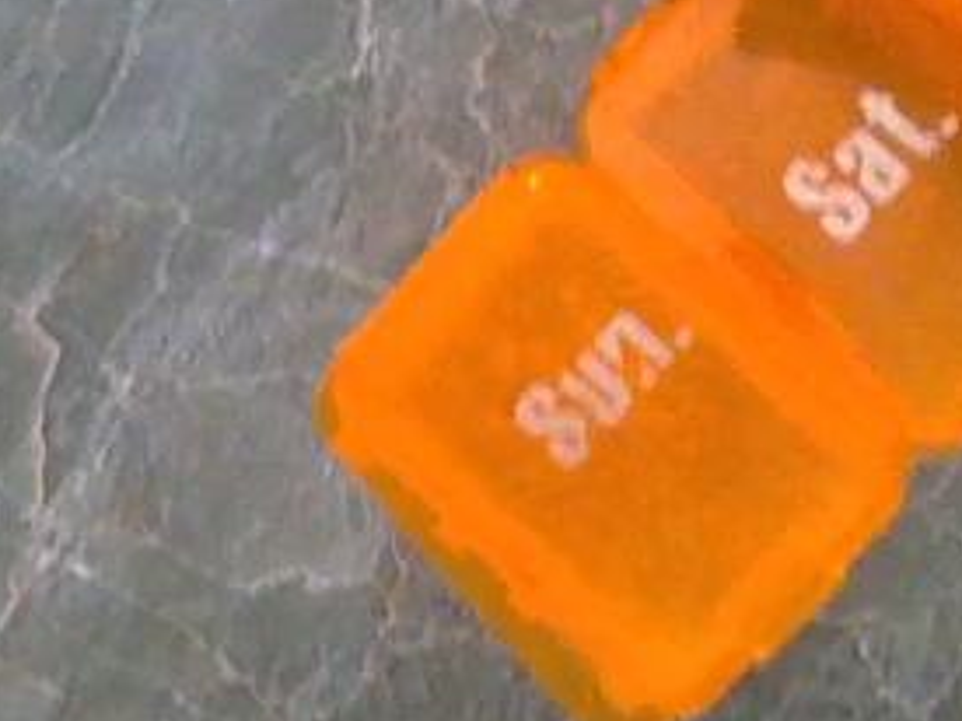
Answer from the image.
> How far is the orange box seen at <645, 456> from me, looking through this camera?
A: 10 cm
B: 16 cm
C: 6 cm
A
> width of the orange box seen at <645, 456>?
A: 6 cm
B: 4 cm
B
